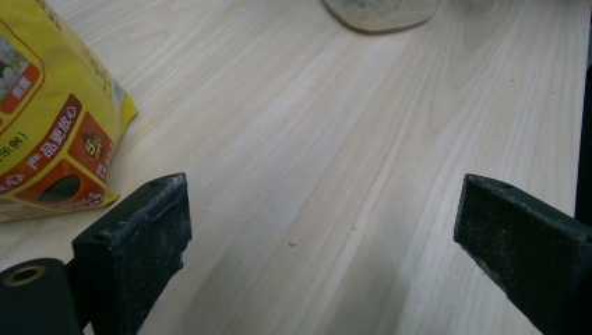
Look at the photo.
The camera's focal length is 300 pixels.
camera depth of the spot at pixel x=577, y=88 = 7in
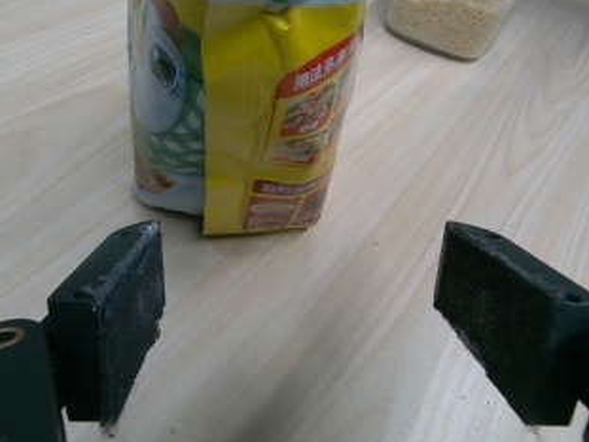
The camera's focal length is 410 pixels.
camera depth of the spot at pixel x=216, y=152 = 5in
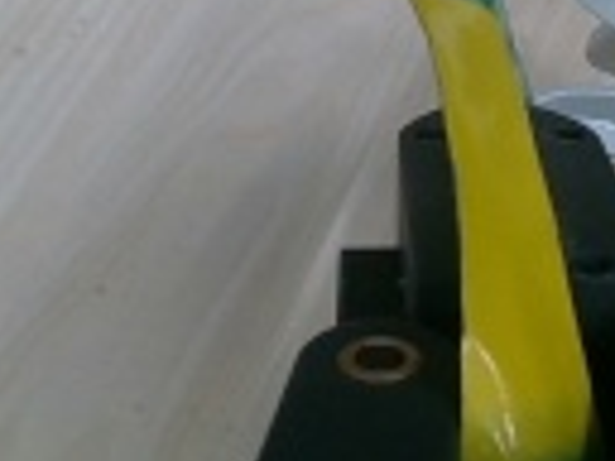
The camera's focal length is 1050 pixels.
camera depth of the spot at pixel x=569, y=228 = 4in
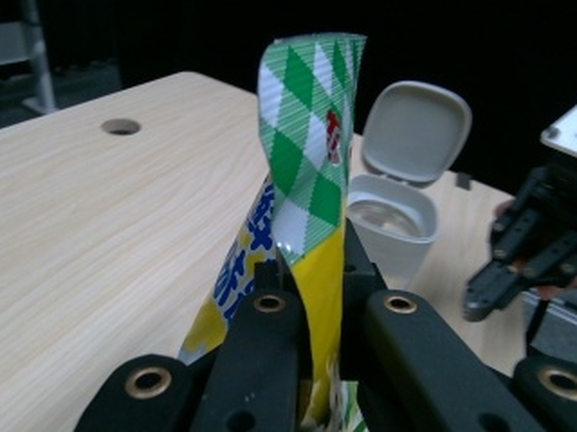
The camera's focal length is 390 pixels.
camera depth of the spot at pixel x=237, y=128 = 22in
